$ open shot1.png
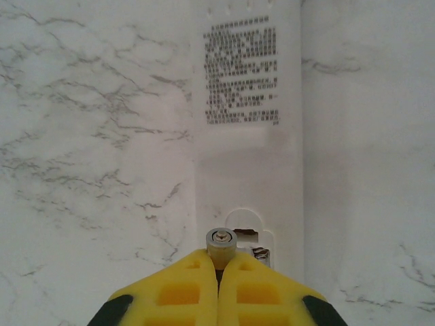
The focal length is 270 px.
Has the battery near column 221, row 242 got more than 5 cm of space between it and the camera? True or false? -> true
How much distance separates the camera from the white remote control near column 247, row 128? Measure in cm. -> 11.2 cm
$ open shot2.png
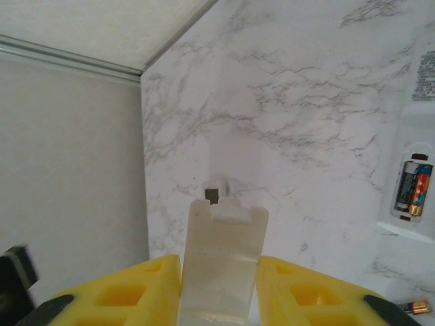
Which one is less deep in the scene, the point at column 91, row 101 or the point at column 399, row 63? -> the point at column 399, row 63
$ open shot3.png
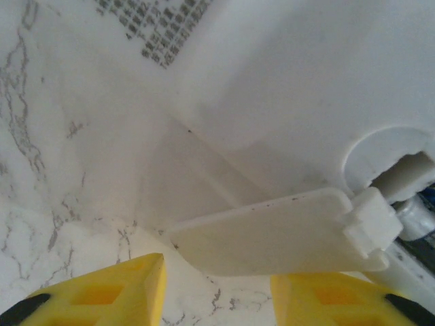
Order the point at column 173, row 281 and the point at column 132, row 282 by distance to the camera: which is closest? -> the point at column 132, row 282
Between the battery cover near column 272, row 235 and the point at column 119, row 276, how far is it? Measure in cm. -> 4.3 cm
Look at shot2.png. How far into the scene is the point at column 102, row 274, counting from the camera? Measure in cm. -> 66.5 cm
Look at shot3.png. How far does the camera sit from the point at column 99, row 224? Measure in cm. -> 9.9 cm
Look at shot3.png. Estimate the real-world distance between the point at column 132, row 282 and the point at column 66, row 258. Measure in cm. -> 5.8 cm
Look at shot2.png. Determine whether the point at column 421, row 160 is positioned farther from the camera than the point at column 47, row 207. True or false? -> false
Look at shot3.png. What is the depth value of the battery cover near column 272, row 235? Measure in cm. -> 6.6 cm
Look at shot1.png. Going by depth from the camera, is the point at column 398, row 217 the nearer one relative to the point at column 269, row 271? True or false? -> false
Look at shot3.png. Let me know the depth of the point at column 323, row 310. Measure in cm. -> 5.8 cm
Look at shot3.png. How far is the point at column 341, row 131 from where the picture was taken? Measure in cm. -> 5.1 cm
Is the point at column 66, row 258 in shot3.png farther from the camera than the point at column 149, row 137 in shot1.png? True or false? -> false
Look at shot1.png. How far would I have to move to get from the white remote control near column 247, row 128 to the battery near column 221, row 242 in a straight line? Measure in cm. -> 4.9 cm
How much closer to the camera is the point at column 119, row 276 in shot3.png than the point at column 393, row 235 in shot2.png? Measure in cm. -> 19.0 cm
